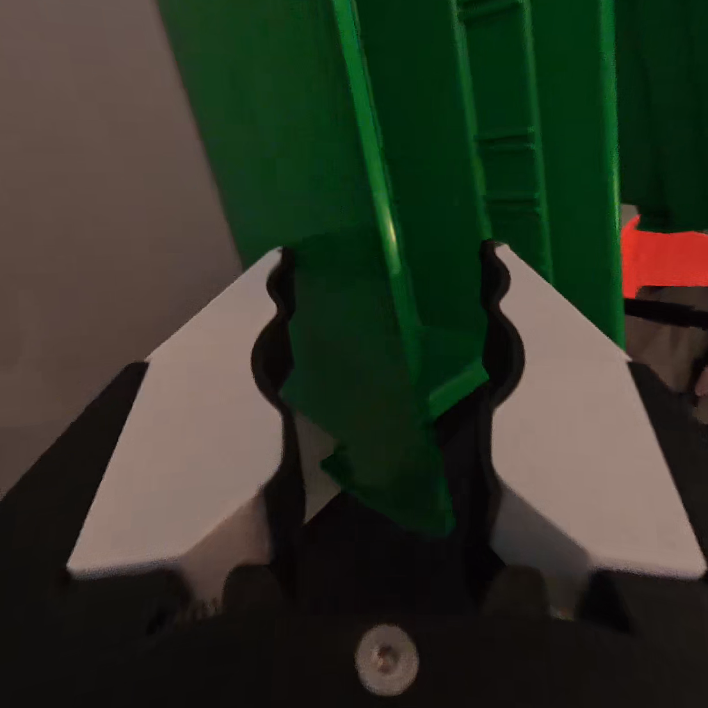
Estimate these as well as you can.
Next, the distance between the surface at (63,344) and the surface at (336,269). [mm] Reply in plain English. -> Estimated: 95 mm.
In terms of distance to the camera, which is greater: the surface at (621,539) or the surface at (436,102)? Reply in plain English. -> That's the surface at (436,102).
What's the depth to the surface at (336,269) in mm? Reply in plain English. -> I'd say 135 mm.
Estimate depth: the surface at (473,669). [mm] Reply in plain English. -> The surface at (473,669) sits about 51 mm away.
Let me know the depth of the surface at (63,344). [mm] Reply in plain English. -> Its depth is about 171 mm.
